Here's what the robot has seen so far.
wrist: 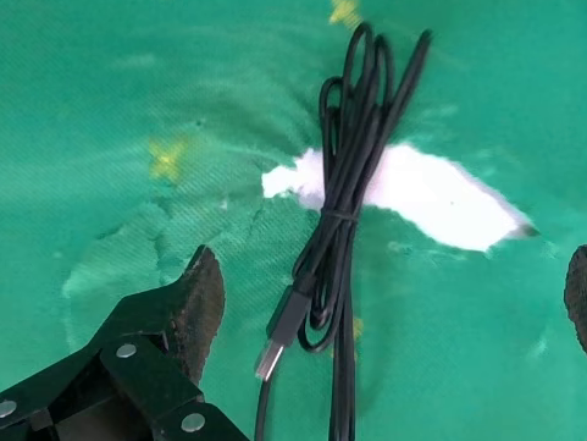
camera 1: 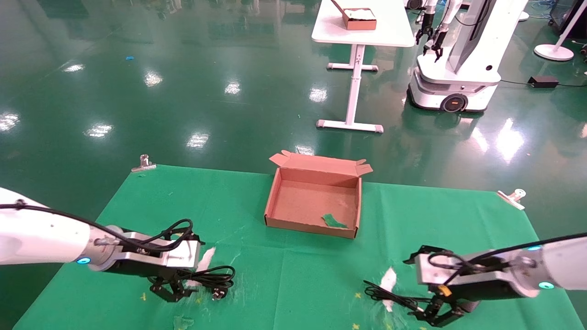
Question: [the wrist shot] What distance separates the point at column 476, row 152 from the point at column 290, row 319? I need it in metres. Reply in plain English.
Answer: The Euclidean distance from the point at column 476, row 152 to the point at column 290, row 319 measures 0.085 meters.

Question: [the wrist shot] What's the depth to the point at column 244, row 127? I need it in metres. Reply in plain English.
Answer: The point at column 244, row 127 appears at a camera distance of 0.168 meters.

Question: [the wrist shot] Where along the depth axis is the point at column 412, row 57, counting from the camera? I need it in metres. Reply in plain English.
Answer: The range from the camera to the point at column 412, row 57 is 0.169 meters.

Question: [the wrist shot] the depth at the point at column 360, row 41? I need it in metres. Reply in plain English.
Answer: The estimated depth of the point at column 360, row 41 from the camera is 0.171 meters.

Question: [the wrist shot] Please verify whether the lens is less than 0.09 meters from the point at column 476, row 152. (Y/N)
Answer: N

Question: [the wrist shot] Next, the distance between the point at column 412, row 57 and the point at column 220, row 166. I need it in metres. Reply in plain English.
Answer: The point at column 412, row 57 and the point at column 220, row 166 are 0.071 meters apart.

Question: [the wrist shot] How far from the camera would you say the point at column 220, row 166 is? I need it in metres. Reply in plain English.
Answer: The point at column 220, row 166 appears at a camera distance of 0.165 meters.

